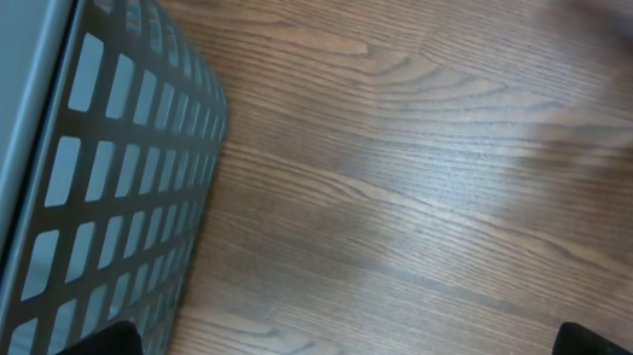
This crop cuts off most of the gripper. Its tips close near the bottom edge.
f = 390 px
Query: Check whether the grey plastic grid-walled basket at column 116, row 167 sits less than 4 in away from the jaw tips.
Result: no
